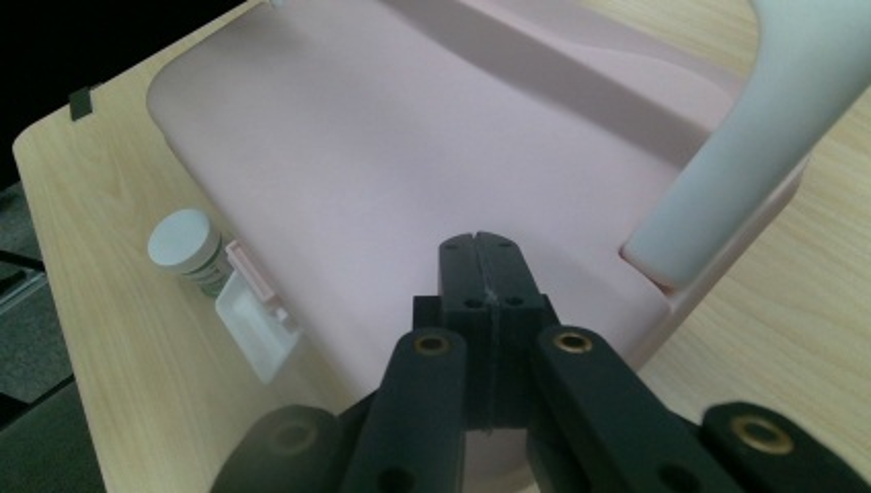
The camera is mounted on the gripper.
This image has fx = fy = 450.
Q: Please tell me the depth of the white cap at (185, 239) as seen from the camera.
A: 26.8 centimeters
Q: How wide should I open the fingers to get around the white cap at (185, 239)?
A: 3.8 centimeters
